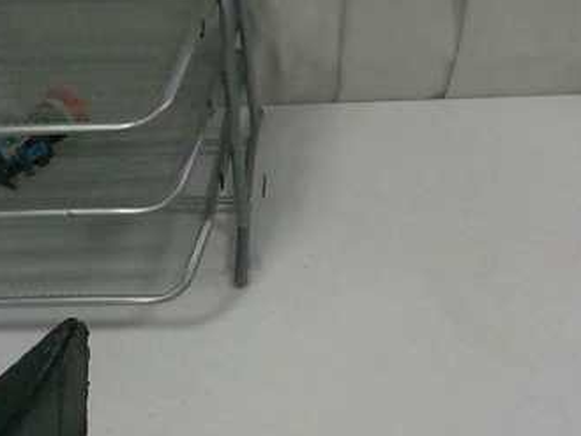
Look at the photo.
Input: Between pixel (274, 346) and pixel (493, 212), what's closest to the camera?
Output: Pixel (274, 346)
Input: Find out if pixel (156, 203) is farther than 7 inches from the camera
Output: Yes
Input: Say which is more distant from the camera: the rack located at (239, 195) or pixel (336, 398).
Output: The rack located at (239, 195)
Input: Estimate depth: pixel (269, 131). Use inches.
Output: 28.1 inches
Input: I'd like to know the distance between the rack located at (239, 195) and pixel (156, 203). Use inches.
Output: 4.4 inches
Input: How far do you reckon pixel (274, 346) is from pixel (336, 398)? Use inches.
Output: 2.3 inches
